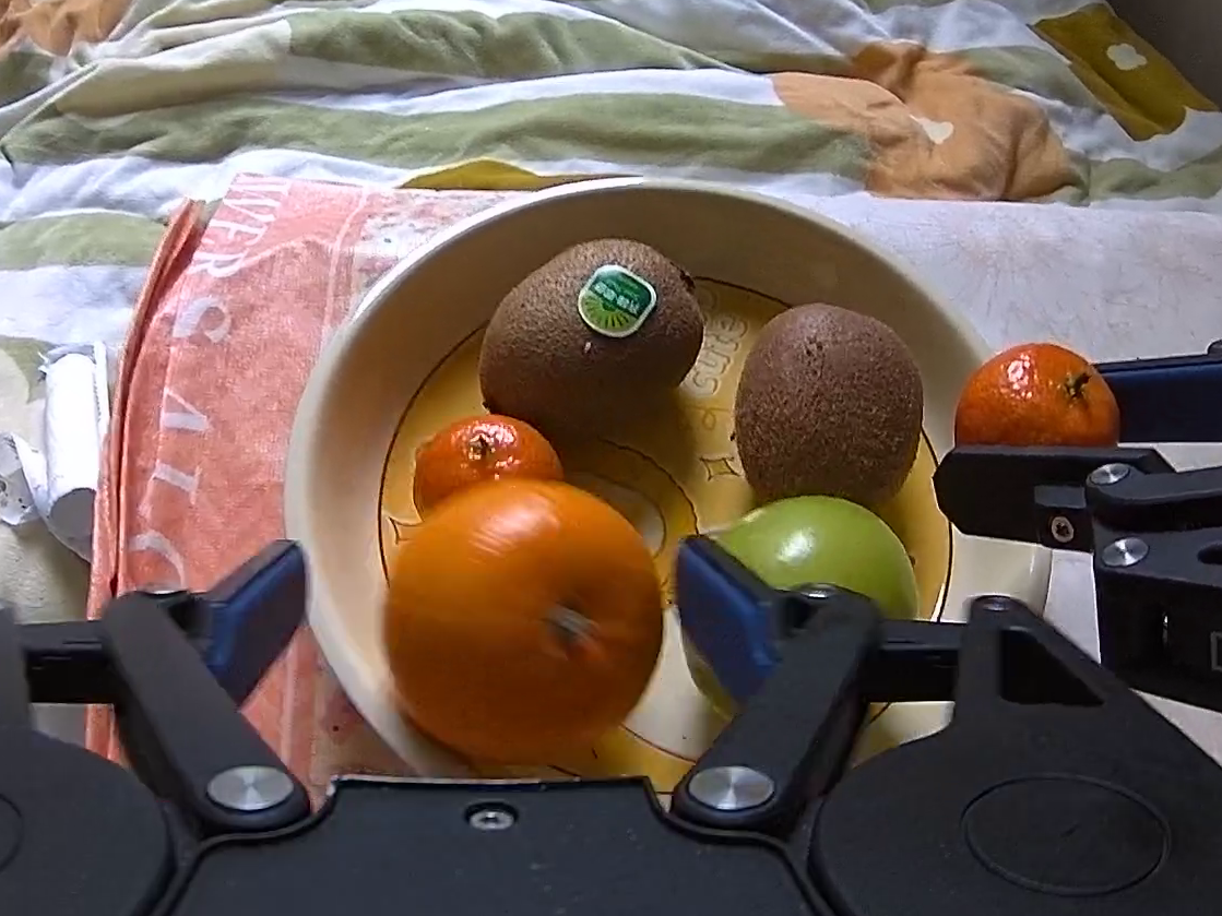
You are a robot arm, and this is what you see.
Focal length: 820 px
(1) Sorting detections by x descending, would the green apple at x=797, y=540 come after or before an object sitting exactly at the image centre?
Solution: Before.
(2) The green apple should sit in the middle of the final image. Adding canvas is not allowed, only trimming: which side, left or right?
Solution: Left.
